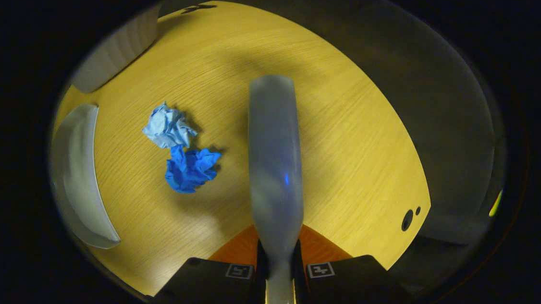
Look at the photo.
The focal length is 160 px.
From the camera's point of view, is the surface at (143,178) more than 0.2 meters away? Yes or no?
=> No.
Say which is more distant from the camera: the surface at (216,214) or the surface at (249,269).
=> surface at (216,214)
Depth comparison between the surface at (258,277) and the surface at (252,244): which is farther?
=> surface at (252,244)
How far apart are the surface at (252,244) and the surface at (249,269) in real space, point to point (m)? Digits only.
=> 0.034
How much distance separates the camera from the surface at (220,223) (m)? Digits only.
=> 0.141
